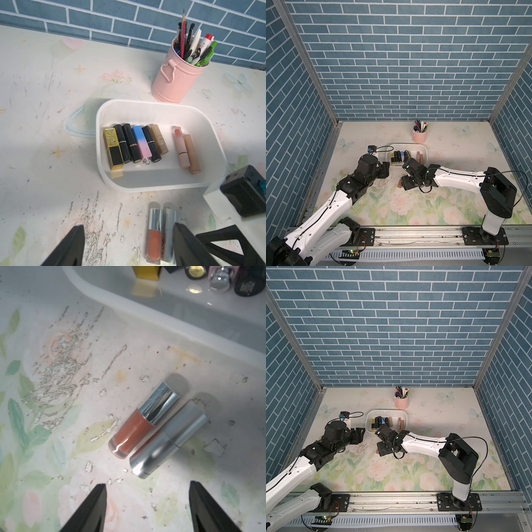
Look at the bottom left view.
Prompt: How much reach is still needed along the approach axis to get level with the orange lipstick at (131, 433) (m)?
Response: Roughly 0.041 meters ahead of the tips.

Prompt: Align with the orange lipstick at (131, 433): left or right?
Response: Should be left.

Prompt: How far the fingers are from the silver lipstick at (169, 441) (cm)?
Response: Distance is 4.0 centimeters.

